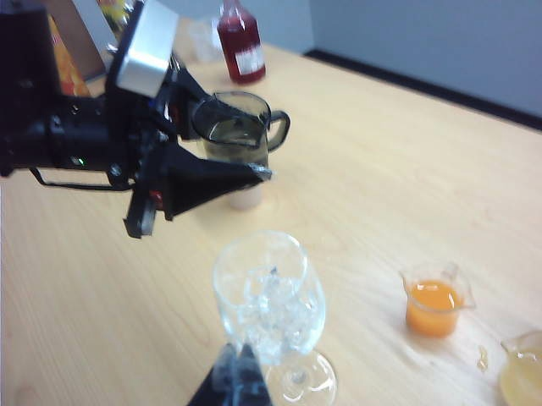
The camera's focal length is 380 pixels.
> Relative to my fingertips, how far to the side is the measuring cup at (437, 288)?
6.6 inches to the right.
> Along the approach direction, how far must the gripper still advance to reach the measuring cup at (437, 288)?
9.1 inches.
